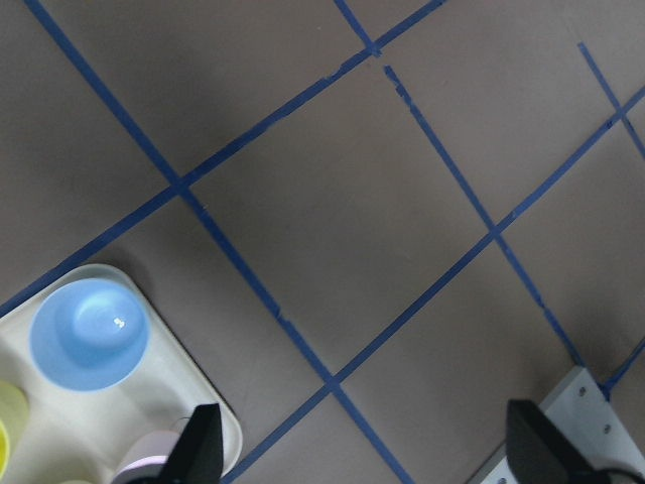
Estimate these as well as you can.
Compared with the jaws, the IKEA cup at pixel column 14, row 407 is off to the left.
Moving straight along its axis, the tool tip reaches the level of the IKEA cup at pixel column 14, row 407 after seventeen centimetres.
